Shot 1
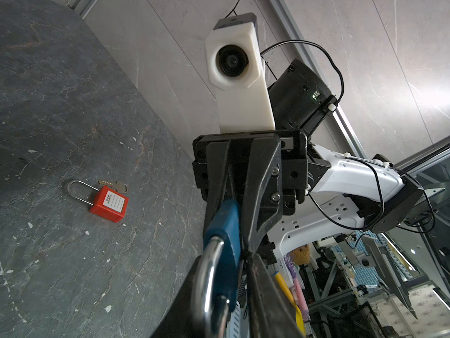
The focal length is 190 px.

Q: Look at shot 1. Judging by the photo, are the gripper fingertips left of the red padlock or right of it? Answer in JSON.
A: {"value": "right"}
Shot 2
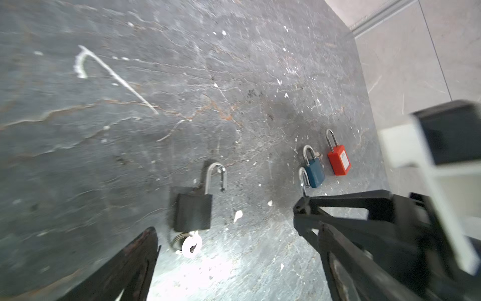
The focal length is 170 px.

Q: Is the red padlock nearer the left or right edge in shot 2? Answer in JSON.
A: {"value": "right"}
